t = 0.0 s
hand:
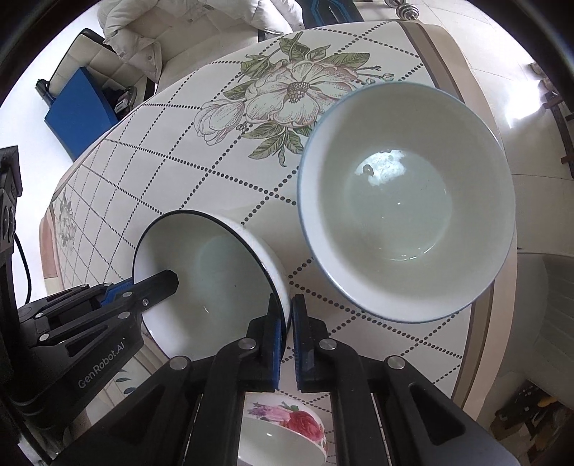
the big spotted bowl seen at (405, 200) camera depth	0.140 metres
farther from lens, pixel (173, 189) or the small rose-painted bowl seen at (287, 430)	pixel (173, 189)
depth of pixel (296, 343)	0.084 metres
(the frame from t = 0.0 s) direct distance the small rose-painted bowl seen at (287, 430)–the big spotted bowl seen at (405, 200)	0.196 metres
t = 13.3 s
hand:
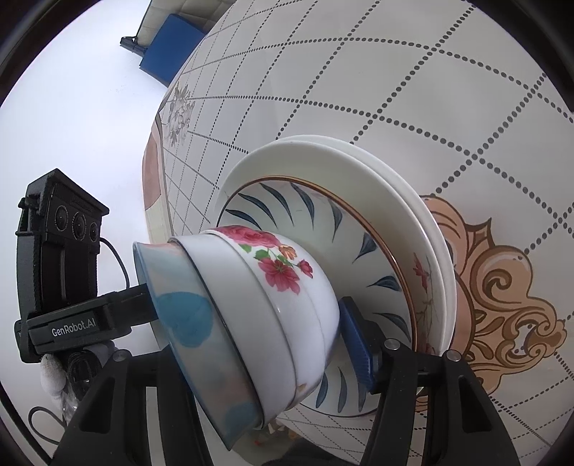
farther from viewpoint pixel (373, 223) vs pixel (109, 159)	pixel (109, 159)
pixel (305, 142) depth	0.101 metres
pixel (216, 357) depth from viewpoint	0.061 metres
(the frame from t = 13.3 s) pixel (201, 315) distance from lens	0.064 metres
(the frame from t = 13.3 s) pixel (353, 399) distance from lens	0.123 metres
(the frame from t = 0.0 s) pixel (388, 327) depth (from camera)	0.154 metres
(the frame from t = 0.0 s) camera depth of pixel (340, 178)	0.151 metres
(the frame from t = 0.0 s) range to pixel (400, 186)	0.140 metres
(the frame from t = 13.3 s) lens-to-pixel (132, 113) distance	0.634 metres
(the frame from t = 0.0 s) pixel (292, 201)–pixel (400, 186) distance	0.082 metres
